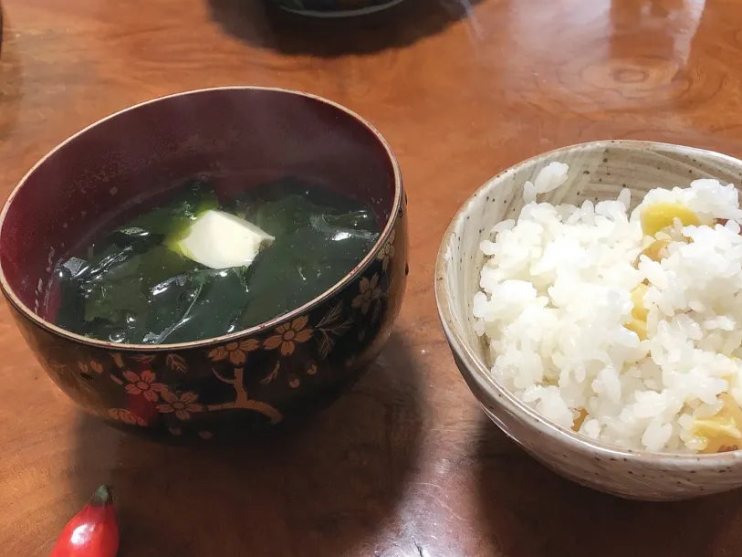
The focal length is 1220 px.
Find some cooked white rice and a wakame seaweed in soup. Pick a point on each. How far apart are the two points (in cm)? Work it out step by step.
Cooked white rice: pixel (679, 324), depth ≈ 33.8 cm
Wakame seaweed in soup: pixel (222, 236), depth ≈ 36.2 cm
Gap in the image plane ≈ 13.3 cm
Depth gap = 36.2 - 33.8 = 2.4 cm
Total distance = sqrt(gap in the image plane^2 + depth gap^2) = sqrt(13.3^2 + 2.4^2) = 13.5 cm
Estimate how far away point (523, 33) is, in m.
0.502
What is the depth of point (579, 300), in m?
0.344
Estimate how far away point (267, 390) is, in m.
0.325
